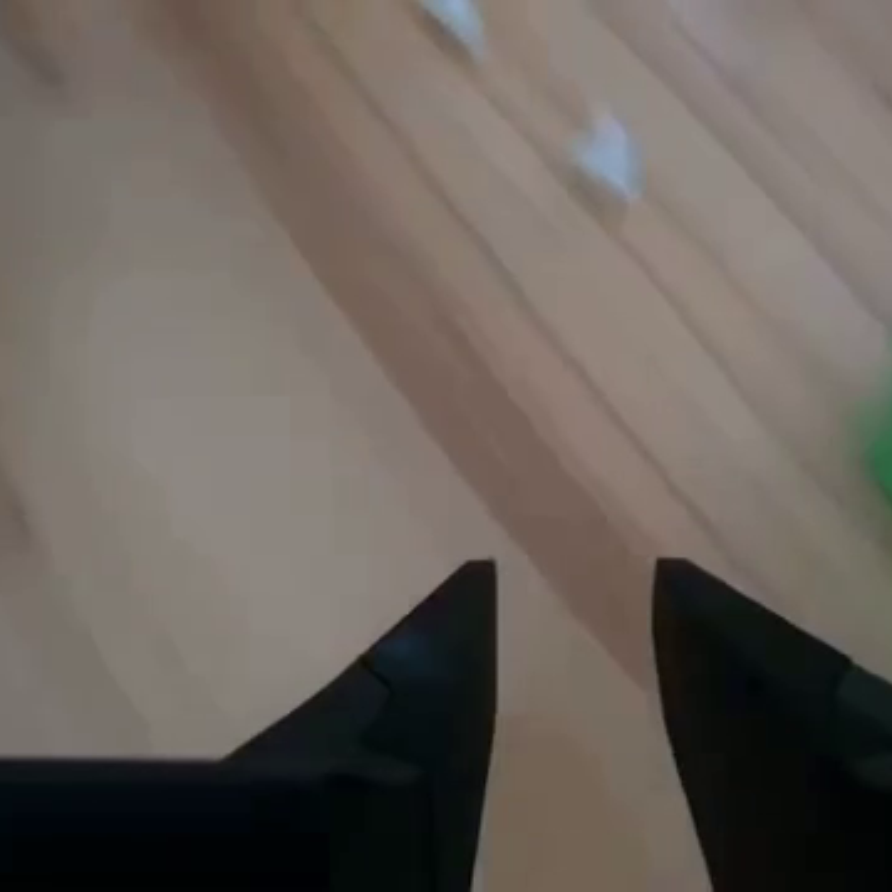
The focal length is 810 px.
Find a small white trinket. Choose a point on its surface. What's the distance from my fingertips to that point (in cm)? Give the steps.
Where the fingertips would meet: pixel (575, 586), depth ≈ 10.9 cm
Small white trinket: pixel (605, 152), depth ≈ 27.6 cm
Forward = object depth − fingertip depth = 27.6 − 10.9 = 16.7 cm
Right of the fingertips ≈ 2.7 cm
Down from the fingertips ≈ -12.0 cm
Straight-line distance = √(forward² + right² + down²) = √(16.7² + 2.7² + (-12.0)²) = 20.7 cm
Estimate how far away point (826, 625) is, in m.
0.233
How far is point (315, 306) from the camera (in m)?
0.254
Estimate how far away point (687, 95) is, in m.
0.288
